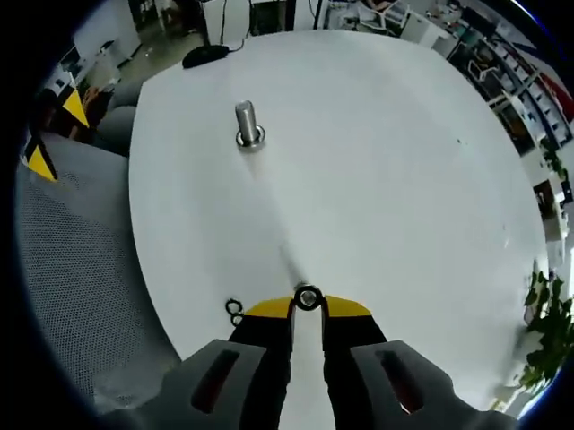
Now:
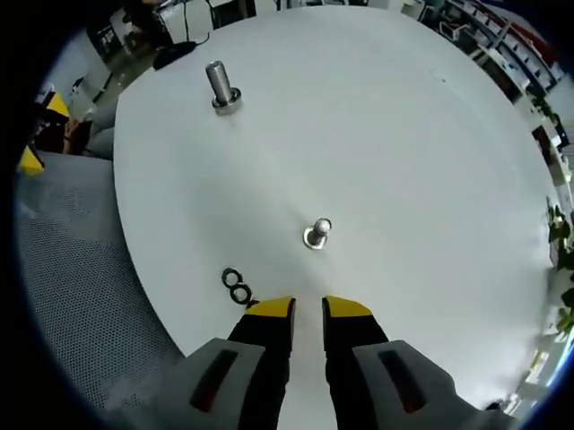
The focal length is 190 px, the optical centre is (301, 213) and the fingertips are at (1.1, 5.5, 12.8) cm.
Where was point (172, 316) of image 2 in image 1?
[175, 324]
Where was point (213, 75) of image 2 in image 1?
[242, 117]
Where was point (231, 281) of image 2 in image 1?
[233, 310]
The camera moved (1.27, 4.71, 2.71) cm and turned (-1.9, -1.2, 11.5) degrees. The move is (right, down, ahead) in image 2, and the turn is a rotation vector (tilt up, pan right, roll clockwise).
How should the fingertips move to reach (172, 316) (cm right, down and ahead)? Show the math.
Same point in image 1: (175, 324)
Lens distortion: too large to triangulate
Depth ~ 13.4 cm
Right of the camera ~ -12.8 cm
Down from the camera ~ 10.2 cm
Offset = (right, down, depth) - fingertips = (-12.8, 10.2, 13.4) - (1.1, 5.5, 12.8) = (-13.9, 4.7, 0.6) cm
Would closing now pinch that exact spot? no
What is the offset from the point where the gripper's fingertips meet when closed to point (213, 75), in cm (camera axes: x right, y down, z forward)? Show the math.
Same point in image 1: (242, 117)
Lens distortion: too large to triangulate
Depth ~ 13.5 cm
Right of the camera ~ -8.7 cm
Down from the camera ~ -13.6 cm
Offset = (right, down, depth) - fingertips = (-8.7, -13.6, 13.5) - (1.1, 5.5, 12.8) = (-9.8, -19.1, 0.7) cm
Would closing now pinch that exact spot? no
